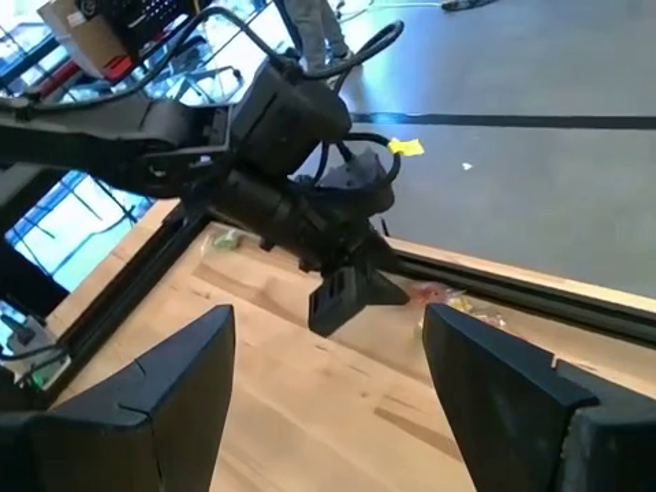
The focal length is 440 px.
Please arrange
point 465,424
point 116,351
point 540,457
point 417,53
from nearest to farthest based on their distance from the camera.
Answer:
point 540,457 < point 465,424 < point 116,351 < point 417,53

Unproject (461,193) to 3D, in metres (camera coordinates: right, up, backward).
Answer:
(0.502, 0.200, -1.728)

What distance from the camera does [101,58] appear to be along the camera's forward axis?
203.2cm

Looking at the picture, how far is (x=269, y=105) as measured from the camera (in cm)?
30.8

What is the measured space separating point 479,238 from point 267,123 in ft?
4.457

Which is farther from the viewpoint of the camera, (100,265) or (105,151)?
(100,265)

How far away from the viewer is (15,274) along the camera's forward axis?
0.820 meters

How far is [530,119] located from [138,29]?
1.832 meters

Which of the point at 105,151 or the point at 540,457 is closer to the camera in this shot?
the point at 540,457

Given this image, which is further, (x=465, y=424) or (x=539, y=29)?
(x=539, y=29)

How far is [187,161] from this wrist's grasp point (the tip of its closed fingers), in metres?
0.243

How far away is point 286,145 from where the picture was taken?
1.065 feet

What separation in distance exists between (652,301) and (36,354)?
0.716 metres

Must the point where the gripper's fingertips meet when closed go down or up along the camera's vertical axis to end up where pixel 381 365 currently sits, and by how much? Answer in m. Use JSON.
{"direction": "down", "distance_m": 0.093}

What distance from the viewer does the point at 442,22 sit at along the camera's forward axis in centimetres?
272.1

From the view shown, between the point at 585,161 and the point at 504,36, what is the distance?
1.076 metres

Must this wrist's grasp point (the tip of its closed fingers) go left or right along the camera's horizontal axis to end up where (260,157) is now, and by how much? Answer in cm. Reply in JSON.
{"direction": "left", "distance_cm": 5.4}

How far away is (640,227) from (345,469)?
1.348 m

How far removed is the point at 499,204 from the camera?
161.9 cm

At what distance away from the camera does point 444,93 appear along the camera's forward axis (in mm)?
2205

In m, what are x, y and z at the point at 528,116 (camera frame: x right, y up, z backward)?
(0.808, 0.524, -1.859)

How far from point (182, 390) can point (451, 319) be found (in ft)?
0.189

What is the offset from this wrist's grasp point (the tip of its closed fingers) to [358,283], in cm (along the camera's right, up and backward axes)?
(2.0, -1.0, -23.1)

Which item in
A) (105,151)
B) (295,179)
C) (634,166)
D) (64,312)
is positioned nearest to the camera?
(105,151)

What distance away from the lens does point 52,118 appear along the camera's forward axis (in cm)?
31.0

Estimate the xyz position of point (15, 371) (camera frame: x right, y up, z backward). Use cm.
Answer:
(-44.2, -17.7, -59.4)

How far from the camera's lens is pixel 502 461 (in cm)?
7.7
